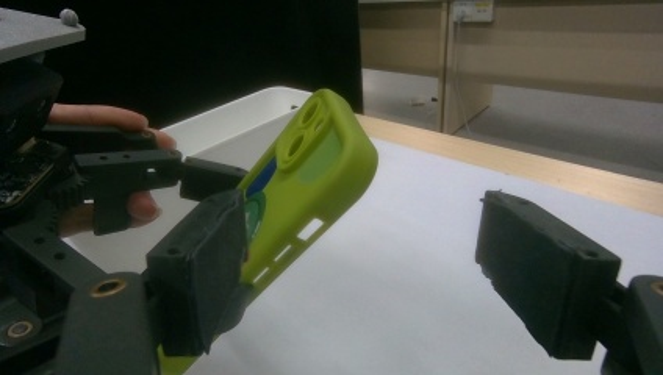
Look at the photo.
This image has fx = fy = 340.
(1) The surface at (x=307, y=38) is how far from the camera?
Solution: about 1266 mm
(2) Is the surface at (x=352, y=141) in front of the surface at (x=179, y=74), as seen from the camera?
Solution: yes
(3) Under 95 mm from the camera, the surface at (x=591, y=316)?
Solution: yes
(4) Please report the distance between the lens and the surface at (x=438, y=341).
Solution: about 233 mm
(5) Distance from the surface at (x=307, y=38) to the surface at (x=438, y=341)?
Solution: about 1241 mm
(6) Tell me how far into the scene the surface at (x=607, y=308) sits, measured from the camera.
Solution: about 67 mm
